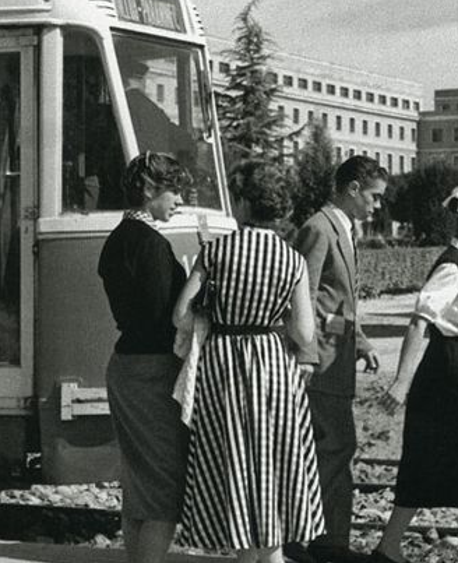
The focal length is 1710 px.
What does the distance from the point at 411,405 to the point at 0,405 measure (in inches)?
113

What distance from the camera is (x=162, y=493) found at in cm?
707

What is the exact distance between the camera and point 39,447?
9944 mm

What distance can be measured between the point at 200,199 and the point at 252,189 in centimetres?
322

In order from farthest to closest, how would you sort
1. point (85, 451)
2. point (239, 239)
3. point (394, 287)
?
point (394, 287)
point (85, 451)
point (239, 239)

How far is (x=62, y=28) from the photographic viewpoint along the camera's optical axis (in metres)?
10.0

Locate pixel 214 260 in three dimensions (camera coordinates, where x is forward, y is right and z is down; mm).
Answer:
(6945, -60, -85)

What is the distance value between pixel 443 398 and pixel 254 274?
65.3 inches

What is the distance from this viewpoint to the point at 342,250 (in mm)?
8622

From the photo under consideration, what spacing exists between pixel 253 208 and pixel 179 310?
82 centimetres

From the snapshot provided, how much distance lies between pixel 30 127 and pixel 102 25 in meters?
0.77

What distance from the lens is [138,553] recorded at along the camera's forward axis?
7100mm

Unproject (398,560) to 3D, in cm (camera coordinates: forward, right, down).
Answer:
(822, 82, 134)

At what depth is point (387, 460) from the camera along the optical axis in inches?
542

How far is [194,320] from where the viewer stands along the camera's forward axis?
6.98 meters

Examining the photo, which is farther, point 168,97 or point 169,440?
point 168,97

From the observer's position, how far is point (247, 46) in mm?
45798

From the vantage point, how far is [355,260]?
880 centimetres

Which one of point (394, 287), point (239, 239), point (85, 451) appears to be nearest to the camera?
point (239, 239)

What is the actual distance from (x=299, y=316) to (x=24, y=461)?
340cm

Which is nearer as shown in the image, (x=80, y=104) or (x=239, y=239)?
(x=239, y=239)

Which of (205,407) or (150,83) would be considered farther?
(150,83)

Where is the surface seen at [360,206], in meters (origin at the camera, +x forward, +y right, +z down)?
(8.57, 0.66, -0.38)
